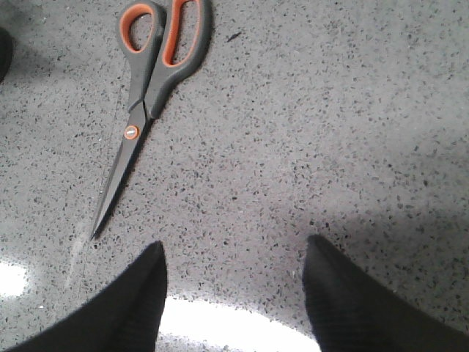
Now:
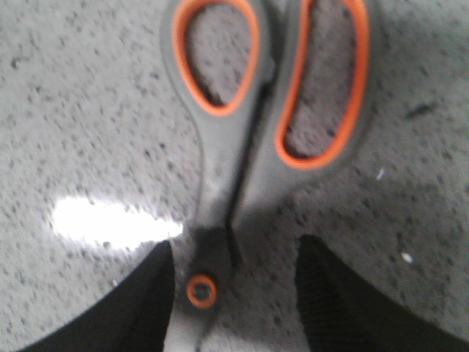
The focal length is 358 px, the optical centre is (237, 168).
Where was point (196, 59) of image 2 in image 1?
[134, 39]
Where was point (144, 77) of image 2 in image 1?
[112, 51]
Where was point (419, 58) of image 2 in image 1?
[231, 15]
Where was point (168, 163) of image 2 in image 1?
[121, 85]
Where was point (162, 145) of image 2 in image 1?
[118, 78]
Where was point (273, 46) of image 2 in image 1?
[163, 22]
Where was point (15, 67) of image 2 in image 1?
[59, 60]
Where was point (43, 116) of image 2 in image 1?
[69, 77]
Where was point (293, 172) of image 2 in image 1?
[169, 69]
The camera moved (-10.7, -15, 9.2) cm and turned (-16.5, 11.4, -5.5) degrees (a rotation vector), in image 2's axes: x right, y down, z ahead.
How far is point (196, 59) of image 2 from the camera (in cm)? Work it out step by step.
Match in image 1: (134, 39)
Lens distortion: small
With the camera's turn undone = (134, 39) rotated by (16.5, -11.4, 5.5) degrees = (46, -132)
Parallax in y = -132 - 59 = -191 px
Pixels from centre = -132 - 168 = -300 px
Depth = (focal length * move down - pixels from centre * move ahead) / parallax = (358 * (-15) - (-300) * 9.2) / (-191) = (-5370 - (-2760)) / (-191) = -2610 / (-191) = 13.7 cm
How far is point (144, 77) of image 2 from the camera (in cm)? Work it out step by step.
Match in image 1: (112, 51)
Lens distortion: small
With the camera's turn undone = (112, 51) rotated by (16.5, -11.4, 5.5) degrees = (15, -120)
Parallax in y = -120 - 77 = -197 px
Pixels from centre = -120 - 168 = -288 px
Depth = (focal length * move down - pixels from centre * move ahead) / parallax = (358 * (-15) - (-288) * 9.2) / (-197) = (-5370 - (-2649.6)) / (-197) = -2720.4 / (-197) = 13.8 cm
